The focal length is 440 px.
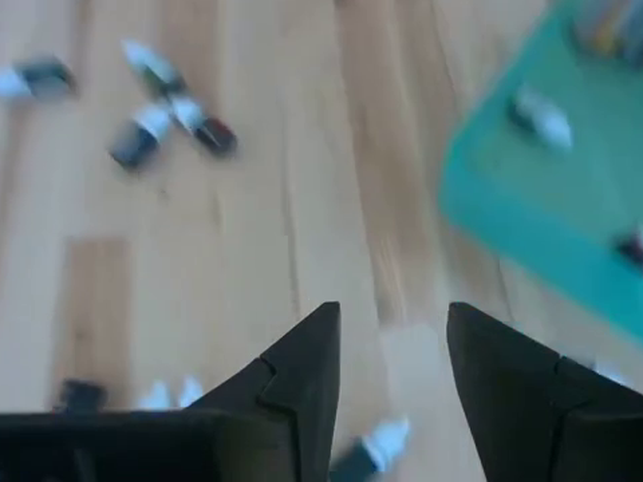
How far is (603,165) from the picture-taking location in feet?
0.932

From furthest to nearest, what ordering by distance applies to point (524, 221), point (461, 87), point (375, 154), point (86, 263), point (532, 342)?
1. point (461, 87)
2. point (375, 154)
3. point (86, 263)
4. point (524, 221)
5. point (532, 342)

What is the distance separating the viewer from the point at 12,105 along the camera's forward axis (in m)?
0.300

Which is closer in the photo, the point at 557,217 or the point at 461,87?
the point at 557,217

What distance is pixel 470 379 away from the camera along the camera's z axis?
88 mm

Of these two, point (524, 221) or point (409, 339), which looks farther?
point (409, 339)

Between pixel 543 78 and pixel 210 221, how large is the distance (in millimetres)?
260

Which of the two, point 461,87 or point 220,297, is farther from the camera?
point 461,87

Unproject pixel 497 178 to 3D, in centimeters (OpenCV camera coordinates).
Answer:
(11.7, -4.1, 28.0)

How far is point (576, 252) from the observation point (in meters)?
0.201

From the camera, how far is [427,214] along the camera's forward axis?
27.1cm

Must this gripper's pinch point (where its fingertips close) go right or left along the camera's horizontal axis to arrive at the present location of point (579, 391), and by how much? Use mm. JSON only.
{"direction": "right", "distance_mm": 18}

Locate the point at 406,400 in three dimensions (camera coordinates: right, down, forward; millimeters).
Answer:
(46, 86, 231)

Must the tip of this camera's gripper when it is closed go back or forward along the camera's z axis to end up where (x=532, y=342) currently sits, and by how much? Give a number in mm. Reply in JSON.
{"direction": "back", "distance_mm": 30}

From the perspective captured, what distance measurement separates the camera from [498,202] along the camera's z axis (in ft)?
0.685

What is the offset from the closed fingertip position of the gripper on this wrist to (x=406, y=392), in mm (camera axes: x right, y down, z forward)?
(28, 63, 125)

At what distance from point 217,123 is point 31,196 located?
0.395ft

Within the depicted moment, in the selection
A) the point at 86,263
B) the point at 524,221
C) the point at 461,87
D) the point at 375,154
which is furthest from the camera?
the point at 461,87

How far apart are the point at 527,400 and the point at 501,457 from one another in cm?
1.7

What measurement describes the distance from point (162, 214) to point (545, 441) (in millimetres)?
251

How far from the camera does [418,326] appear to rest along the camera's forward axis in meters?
0.246

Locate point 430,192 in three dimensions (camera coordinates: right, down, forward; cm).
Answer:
(7.1, -3.2, 27.7)

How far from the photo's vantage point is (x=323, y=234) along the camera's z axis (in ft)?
0.874

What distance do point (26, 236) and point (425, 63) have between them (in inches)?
11.21

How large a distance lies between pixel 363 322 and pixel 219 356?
82 mm

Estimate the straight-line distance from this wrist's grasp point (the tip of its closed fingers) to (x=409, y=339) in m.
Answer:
0.143

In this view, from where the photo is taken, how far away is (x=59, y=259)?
0.261 metres
